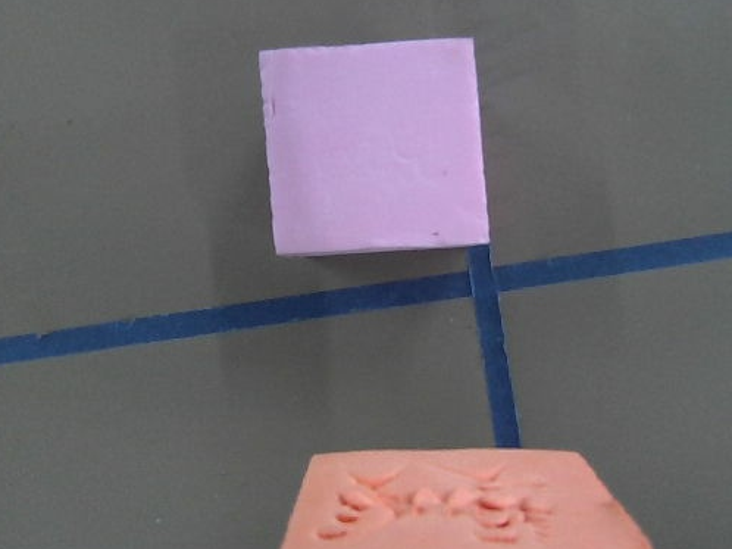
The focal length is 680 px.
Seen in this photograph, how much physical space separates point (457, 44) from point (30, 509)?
22.8cm

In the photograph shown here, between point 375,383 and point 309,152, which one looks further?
point 375,383

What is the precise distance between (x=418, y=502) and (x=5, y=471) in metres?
0.203

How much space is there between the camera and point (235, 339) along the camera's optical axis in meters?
0.261

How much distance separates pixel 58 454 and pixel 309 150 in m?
0.156

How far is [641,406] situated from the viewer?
255mm

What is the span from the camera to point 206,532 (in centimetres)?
26.2

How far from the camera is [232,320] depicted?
0.261 meters

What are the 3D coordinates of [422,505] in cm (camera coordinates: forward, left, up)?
(12.5, -1.0, -4.2)

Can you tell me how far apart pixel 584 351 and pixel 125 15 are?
21.4cm

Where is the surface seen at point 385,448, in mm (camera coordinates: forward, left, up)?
(259, -8, -66)

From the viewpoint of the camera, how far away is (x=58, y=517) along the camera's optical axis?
0.264m

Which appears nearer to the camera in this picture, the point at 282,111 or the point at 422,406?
the point at 282,111

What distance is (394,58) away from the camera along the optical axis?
0.651 ft

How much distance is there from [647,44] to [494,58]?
0.192 ft

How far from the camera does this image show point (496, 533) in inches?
4.50

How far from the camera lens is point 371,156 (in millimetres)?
199

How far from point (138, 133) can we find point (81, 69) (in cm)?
3.2

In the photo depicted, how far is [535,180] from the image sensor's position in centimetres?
25.6

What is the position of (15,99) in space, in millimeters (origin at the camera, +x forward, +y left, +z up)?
(262, 131, 65)
